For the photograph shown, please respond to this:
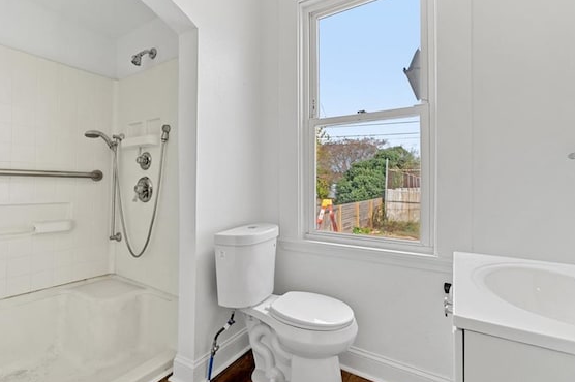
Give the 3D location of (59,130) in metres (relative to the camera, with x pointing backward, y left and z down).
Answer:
(-2.03, 1.67, -0.45)

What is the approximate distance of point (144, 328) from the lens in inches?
76.4

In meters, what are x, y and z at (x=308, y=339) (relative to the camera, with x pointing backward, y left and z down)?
(-1.25, -0.09, 0.63)

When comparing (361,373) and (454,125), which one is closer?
(454,125)

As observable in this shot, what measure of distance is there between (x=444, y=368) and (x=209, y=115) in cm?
170

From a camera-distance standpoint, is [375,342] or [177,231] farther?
[177,231]

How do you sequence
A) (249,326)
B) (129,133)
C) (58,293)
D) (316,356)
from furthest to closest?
1. (129,133)
2. (58,293)
3. (249,326)
4. (316,356)

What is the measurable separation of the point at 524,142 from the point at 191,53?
159cm

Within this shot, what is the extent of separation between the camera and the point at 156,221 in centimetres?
211

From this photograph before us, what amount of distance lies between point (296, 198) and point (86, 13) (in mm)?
2063

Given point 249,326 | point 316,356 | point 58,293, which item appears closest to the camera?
point 316,356

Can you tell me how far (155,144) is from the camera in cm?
207

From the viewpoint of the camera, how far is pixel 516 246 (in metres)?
1.24

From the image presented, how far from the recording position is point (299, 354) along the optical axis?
131 cm

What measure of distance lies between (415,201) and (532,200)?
1.49 feet

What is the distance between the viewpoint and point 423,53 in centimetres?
149

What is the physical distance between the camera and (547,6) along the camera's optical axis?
3.91ft

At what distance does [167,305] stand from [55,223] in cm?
98

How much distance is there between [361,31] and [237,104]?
85cm

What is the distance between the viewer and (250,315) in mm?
1522

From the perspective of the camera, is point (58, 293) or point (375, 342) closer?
point (375, 342)

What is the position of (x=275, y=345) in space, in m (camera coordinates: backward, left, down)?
(-1.46, 0.06, 0.77)

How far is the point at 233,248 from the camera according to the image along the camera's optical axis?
4.82 ft
